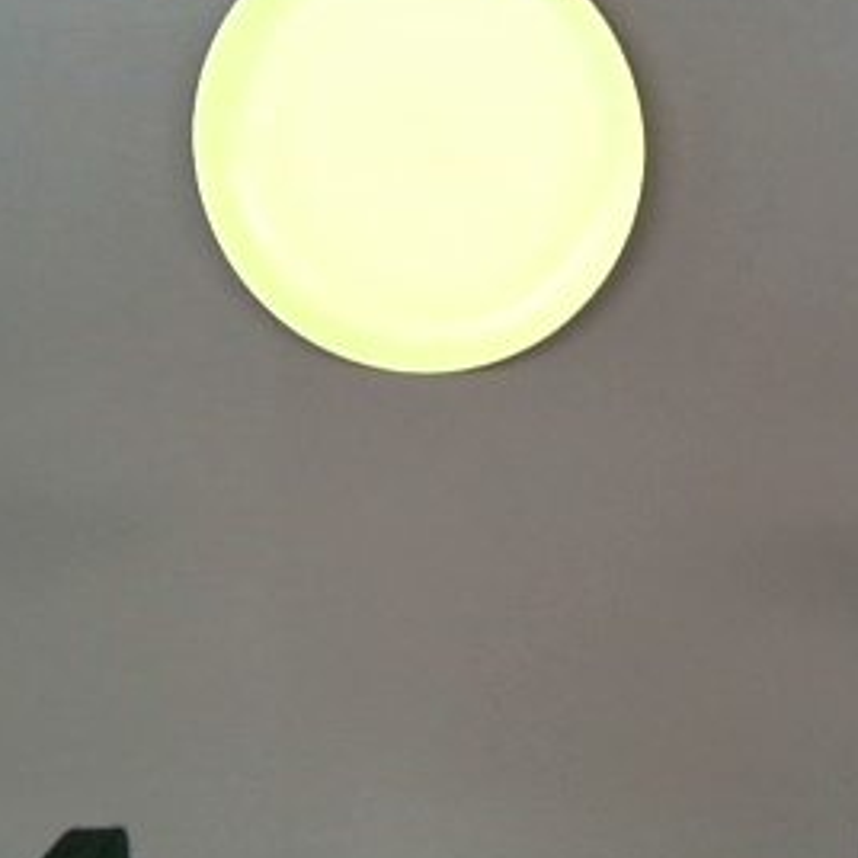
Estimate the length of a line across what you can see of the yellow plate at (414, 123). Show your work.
Physical size ≈ 18.5 cm
Edge pixels: (193, 142), (641, 142)
Size in the image = 641 - 193 = 448 px
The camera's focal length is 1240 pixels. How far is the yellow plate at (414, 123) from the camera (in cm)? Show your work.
Depth = focal length * physical size / size in the image = 1240 * 18.5 / 448 = 51.2 cm
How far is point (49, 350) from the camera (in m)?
0.549
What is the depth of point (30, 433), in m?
0.560
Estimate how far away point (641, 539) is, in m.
0.572
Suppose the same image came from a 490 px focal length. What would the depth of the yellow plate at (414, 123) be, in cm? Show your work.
Depth = focal length * physical size / size in the image = 490 * 18.5 / 448 = 20.2 cm
